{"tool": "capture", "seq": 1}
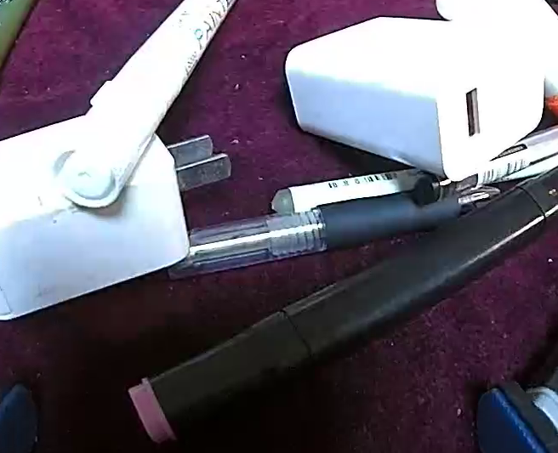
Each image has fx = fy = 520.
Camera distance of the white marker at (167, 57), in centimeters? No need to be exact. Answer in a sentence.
The white marker at (167, 57) sits about 12 centimetres away.
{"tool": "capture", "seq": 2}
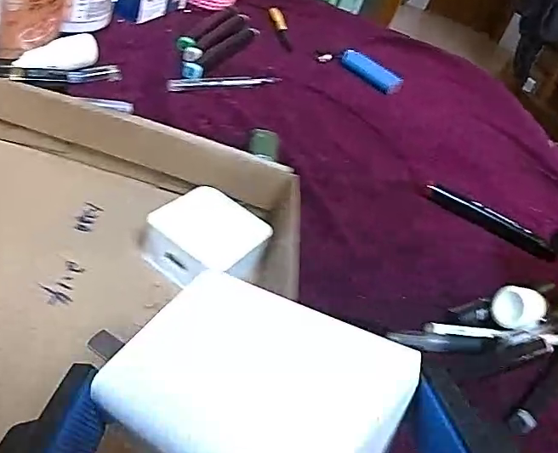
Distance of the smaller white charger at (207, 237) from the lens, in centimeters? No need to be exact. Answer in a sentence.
The depth is 25 centimetres.
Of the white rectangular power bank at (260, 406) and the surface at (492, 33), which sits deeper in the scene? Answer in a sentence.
That would be the surface at (492, 33).
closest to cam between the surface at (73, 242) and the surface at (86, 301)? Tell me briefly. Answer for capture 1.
The surface at (73, 242), it seems.
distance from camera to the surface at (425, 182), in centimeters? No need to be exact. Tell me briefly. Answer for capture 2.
Close to 44 centimetres.
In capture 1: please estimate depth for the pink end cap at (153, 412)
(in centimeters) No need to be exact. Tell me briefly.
Somewhere near 10 centimetres.
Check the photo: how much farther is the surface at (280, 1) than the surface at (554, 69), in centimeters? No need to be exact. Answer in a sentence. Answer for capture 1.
The surface at (280, 1) is farther by 6 centimetres.
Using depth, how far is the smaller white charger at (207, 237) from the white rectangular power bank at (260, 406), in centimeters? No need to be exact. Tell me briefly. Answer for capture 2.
Best guess: 16 centimetres.
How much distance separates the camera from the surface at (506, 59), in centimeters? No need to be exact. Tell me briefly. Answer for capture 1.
Somewhere near 12 centimetres.
